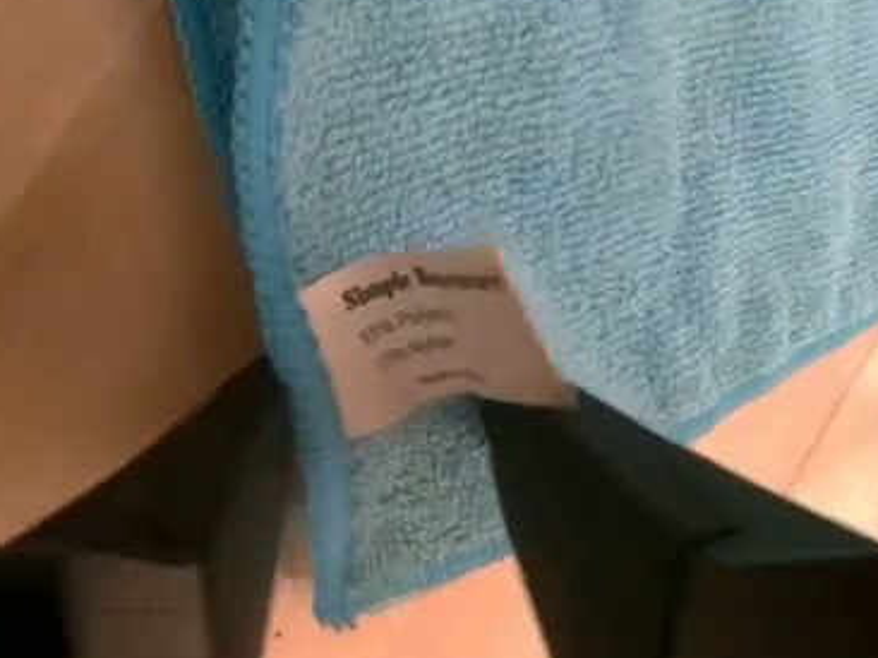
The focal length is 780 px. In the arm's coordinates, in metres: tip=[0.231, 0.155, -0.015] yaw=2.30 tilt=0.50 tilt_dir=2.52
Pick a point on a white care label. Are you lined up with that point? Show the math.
White care label: at (433, 339)
Spot straight below the gripper: (404, 381)
Error right in the picture ≈ -0.006 m (measured parallel to the ground, though from here the point appears right of the landing spot)
Error up in the picture ≈ 0.012 m
Picture right, in the arm's axes = (cos(yaw), sin(yaw)) = (cos(2.30), sin(2.30)) = (-0.666, 0.746)
Picture up, in the arm's axes = (-sin(yaw), cos(yaw)) = (-0.746, -0.666)
Move = error right × picture right + error up × picture up = -0.006 × (-0.666, 0.746) + 0.012 × (-0.746, -0.666) = (-0.005, -0.012) m
New position = tip + move = (0.231, 0.155) + (-0.005, -0.012) = (0.226, 0.143) m
Distance to move = √((-0.005)² + (-0.012)²) = 0.013 m
Lined up (within 0.02 m)? 0.013 < 0.02, so yes
